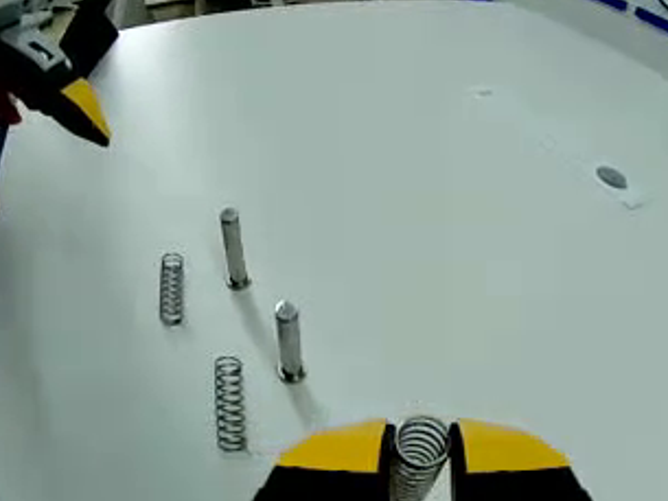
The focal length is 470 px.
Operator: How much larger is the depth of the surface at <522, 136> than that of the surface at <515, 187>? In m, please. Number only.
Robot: 0.074
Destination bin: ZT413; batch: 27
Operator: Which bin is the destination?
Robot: ZT413
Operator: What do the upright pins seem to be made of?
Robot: They seem to be made of shiny metal.
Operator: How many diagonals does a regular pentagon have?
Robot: A regular pentagon has five diagonals.
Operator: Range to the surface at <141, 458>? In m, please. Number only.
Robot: 0.215
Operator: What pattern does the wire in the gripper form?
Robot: Spiral coils
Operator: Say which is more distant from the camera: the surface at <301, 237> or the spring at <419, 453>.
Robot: surface at <301, 237>
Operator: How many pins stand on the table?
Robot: Two
